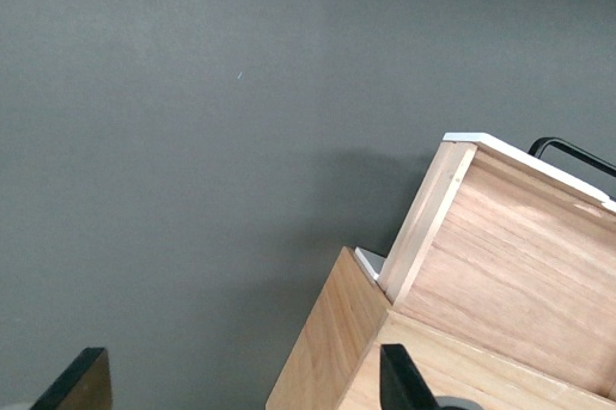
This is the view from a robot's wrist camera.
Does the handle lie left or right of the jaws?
Right.

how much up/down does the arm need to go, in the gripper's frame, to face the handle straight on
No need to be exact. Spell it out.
Ten centimetres up.

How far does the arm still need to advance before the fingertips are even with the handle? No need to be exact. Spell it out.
Thirty centimetres.

